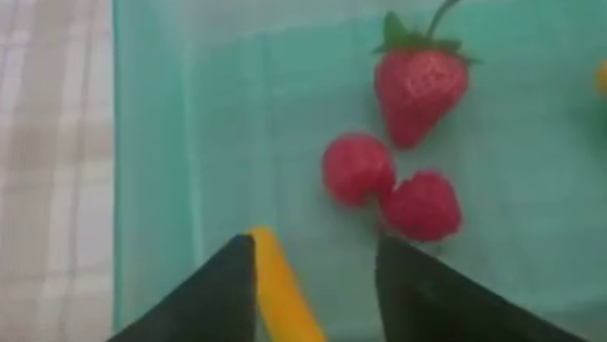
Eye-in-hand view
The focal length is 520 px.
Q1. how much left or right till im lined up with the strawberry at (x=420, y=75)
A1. 45 mm right

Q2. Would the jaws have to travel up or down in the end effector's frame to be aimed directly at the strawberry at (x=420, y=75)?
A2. up

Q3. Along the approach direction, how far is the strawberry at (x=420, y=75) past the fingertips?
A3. 82 mm

